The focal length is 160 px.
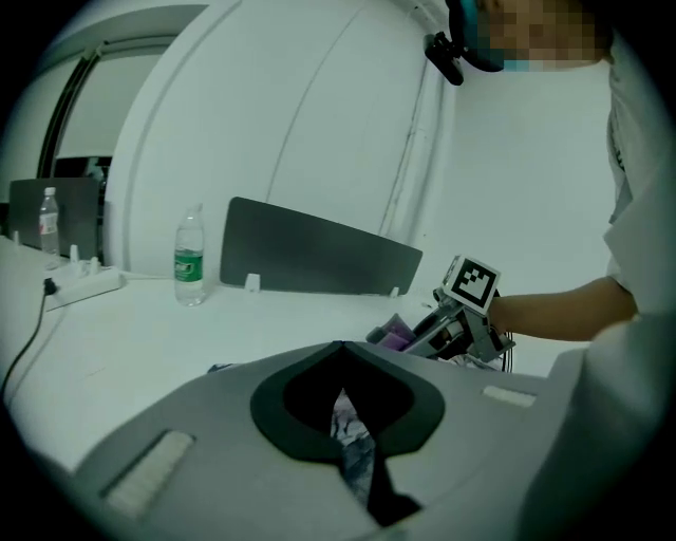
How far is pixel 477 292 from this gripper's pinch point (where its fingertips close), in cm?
18.5

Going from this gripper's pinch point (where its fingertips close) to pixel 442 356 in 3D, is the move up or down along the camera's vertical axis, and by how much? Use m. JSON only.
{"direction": "down", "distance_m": 0.094}

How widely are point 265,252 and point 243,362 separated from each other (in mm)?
285

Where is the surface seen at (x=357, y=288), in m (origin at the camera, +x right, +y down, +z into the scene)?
(0.068, 0.090, 0.621)

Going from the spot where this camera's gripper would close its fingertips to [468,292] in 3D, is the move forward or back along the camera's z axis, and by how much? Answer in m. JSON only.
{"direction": "forward", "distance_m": 0.066}

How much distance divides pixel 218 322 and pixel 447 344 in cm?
41.5

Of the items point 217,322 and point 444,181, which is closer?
point 217,322

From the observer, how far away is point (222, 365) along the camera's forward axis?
192 millimetres

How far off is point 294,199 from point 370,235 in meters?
0.293

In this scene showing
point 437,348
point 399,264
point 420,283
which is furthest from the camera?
point 420,283

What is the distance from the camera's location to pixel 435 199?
73.1cm

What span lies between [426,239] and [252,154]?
829 millimetres

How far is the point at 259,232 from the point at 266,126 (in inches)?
14.11

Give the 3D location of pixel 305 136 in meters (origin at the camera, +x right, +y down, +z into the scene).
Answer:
(-0.119, -0.443, 0.451)

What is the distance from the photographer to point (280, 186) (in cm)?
47.8

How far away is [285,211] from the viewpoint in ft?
1.311

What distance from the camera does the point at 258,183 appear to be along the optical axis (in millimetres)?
440

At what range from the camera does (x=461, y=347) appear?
197mm

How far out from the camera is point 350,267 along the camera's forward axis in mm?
565

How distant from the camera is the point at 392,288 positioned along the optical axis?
72.1 centimetres

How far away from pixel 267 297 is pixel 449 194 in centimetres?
108.1

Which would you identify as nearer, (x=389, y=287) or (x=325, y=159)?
(x=325, y=159)

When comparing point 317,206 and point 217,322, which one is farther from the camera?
point 317,206

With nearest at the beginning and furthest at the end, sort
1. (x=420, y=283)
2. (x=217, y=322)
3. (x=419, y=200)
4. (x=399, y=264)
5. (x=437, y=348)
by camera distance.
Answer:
(x=437, y=348) < (x=217, y=322) < (x=399, y=264) < (x=419, y=200) < (x=420, y=283)

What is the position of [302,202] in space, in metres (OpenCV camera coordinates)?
(-0.133, -0.225, 0.532)

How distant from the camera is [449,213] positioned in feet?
2.667

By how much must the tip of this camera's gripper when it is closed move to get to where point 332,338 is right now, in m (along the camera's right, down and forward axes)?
(-0.027, 0.114, 0.238)
